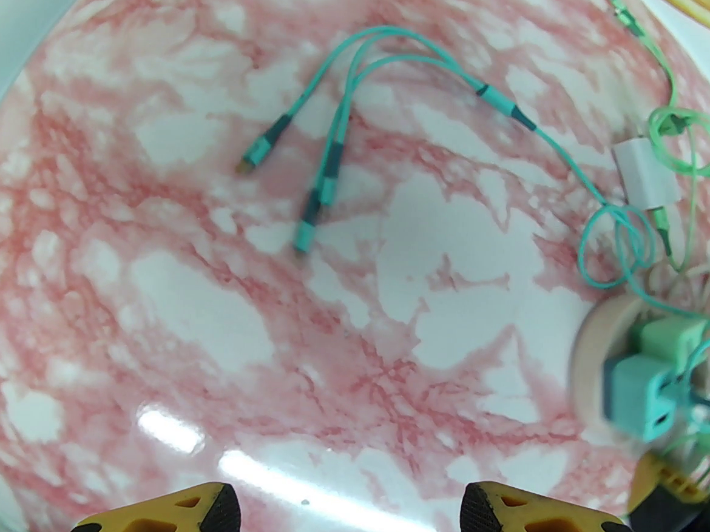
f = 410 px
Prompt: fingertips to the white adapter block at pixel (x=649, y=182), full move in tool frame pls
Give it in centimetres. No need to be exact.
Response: 22 cm right, 6 cm up and 16 cm forward to get there.

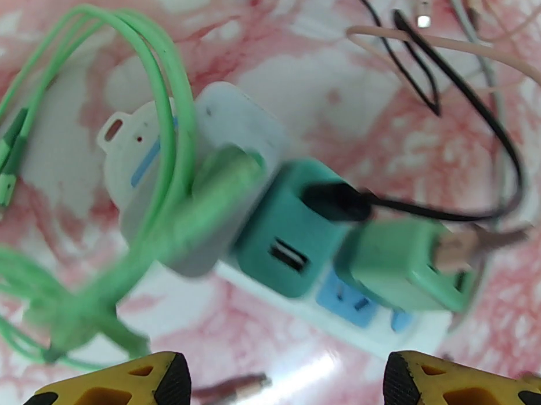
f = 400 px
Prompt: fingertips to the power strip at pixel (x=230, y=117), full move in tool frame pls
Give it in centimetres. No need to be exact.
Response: 1 cm left, 5 cm up and 4 cm forward to get there.

